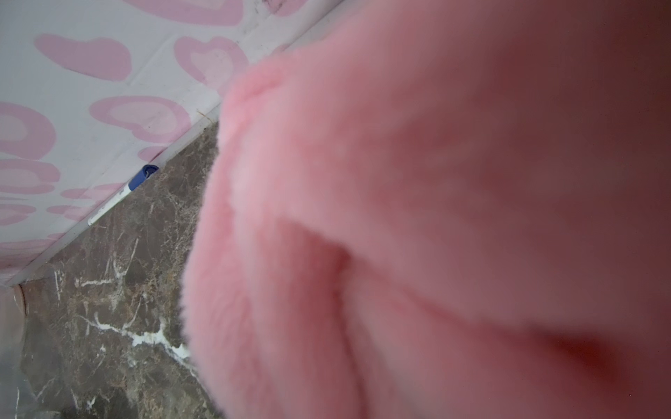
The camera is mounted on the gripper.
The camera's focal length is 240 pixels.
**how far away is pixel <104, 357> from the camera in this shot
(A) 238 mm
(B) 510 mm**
A

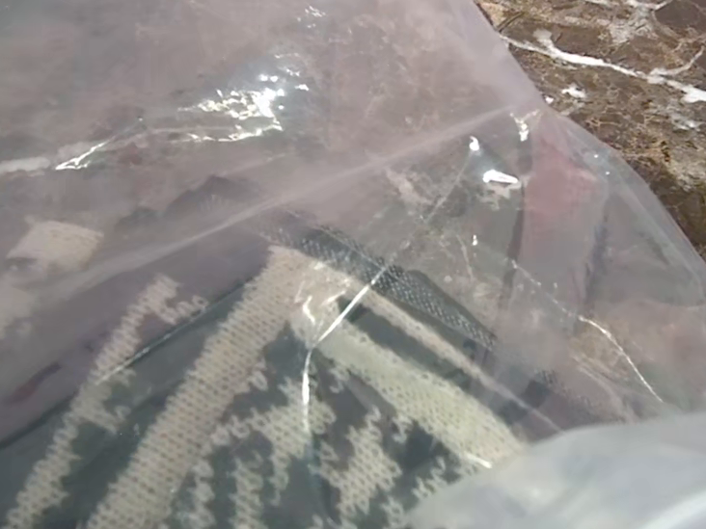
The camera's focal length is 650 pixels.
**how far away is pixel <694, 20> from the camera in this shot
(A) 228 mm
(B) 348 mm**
B

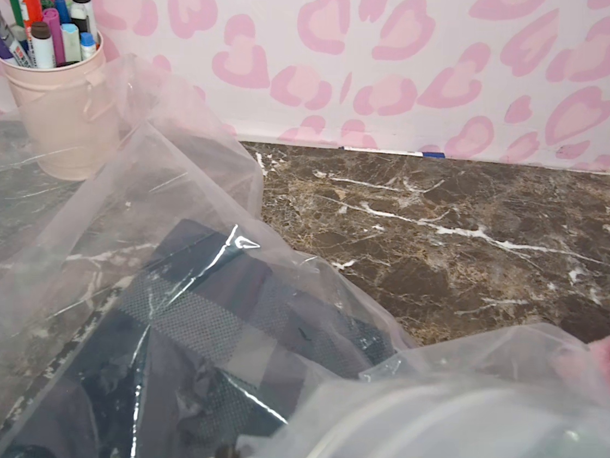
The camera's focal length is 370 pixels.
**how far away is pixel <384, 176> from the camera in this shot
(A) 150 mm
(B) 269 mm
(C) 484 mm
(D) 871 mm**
C

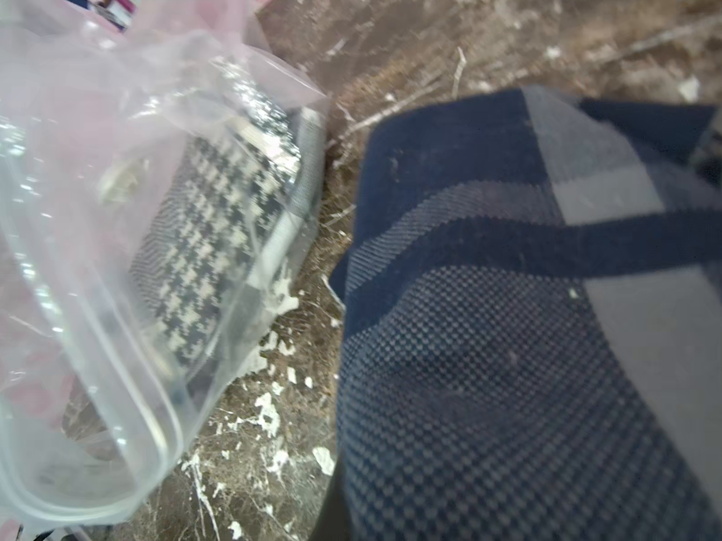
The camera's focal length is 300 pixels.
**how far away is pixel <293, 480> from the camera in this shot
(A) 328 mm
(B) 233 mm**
B

